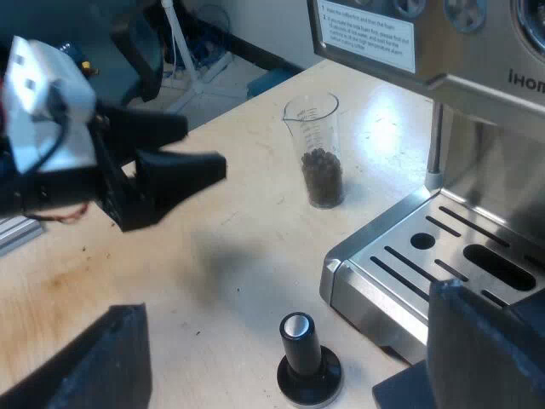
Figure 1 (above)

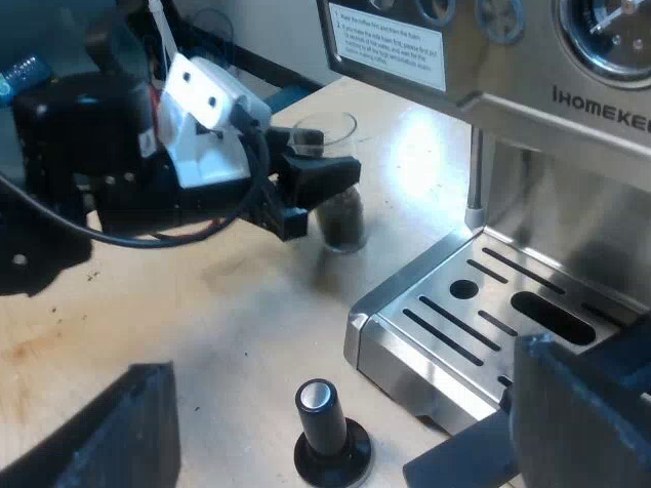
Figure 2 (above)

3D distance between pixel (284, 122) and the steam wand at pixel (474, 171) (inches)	15.0
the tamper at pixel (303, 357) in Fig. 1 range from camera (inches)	14.5
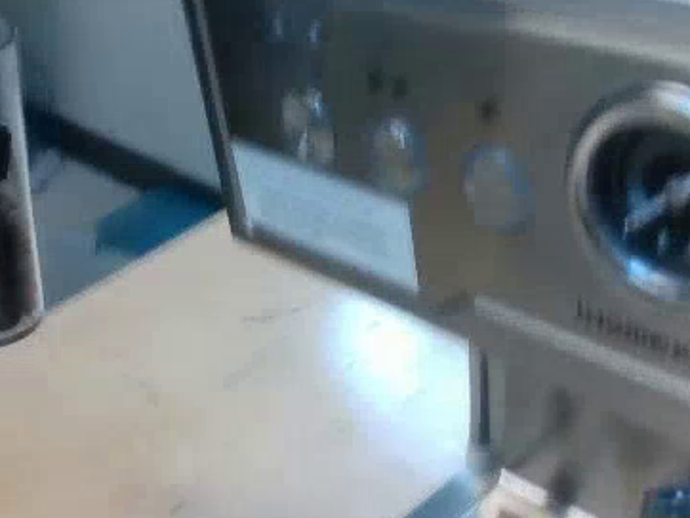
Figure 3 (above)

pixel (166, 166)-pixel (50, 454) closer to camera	pixel (50, 454)
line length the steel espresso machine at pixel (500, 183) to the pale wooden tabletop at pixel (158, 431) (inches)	16.8
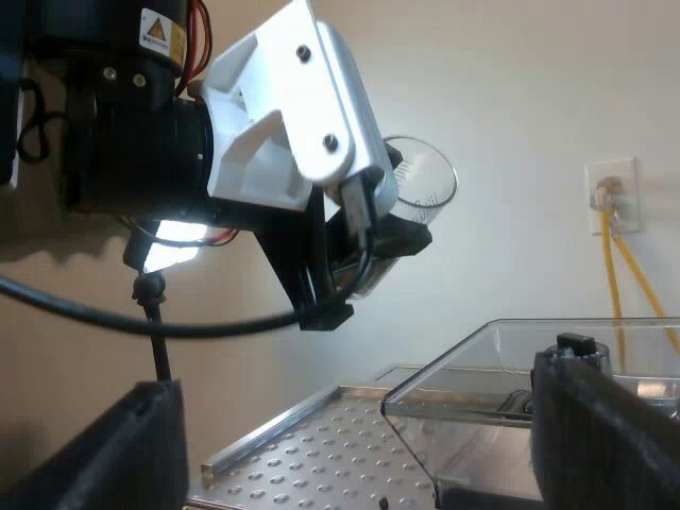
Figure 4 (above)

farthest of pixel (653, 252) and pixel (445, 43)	pixel (445, 43)
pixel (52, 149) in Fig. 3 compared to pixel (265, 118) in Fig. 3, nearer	pixel (265, 118) in Fig. 3
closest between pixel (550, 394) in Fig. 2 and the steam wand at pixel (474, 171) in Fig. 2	pixel (550, 394) in Fig. 2
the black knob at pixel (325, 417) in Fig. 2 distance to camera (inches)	14.0
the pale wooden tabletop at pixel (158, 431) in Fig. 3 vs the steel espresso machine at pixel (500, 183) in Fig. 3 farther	pale wooden tabletop
